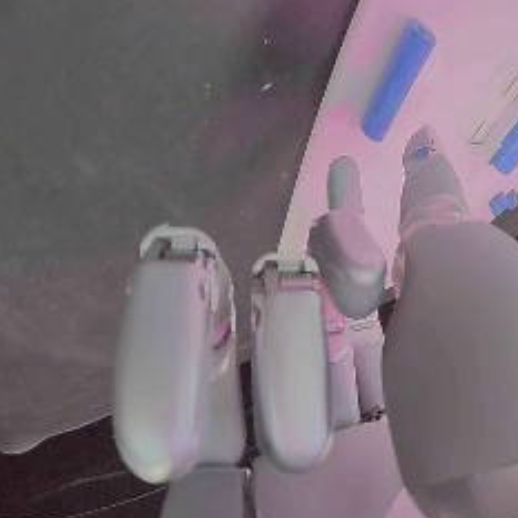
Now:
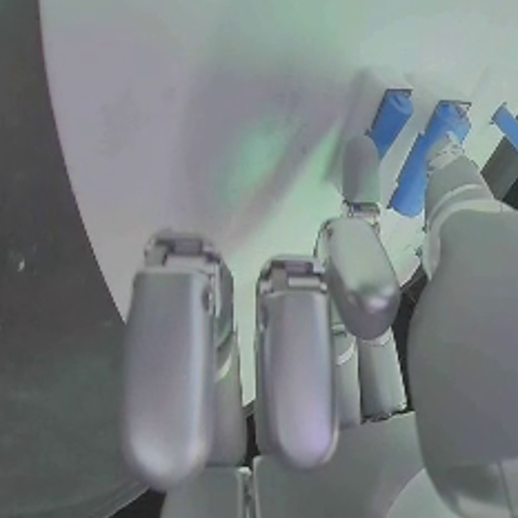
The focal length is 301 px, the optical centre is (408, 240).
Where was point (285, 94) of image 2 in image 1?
[469, 53]
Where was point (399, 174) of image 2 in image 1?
[505, 137]
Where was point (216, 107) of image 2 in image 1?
[438, 44]
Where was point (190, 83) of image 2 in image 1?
[435, 22]
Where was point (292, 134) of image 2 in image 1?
[460, 81]
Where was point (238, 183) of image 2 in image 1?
[422, 100]
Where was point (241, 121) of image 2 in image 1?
[444, 58]
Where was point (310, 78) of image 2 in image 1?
[483, 49]
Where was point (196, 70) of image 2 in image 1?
[442, 16]
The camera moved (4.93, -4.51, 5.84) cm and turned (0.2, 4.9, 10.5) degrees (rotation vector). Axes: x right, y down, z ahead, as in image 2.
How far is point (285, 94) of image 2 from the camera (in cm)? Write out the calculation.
Same point in image 1: (469, 53)
Lens distortion: too large to triangulate
Estimated depth: about 9.8 cm
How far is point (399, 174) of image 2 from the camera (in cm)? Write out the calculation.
Same point in image 1: (505, 137)
Lens distortion: too large to triangulate
Estimated depth: about 17.3 cm
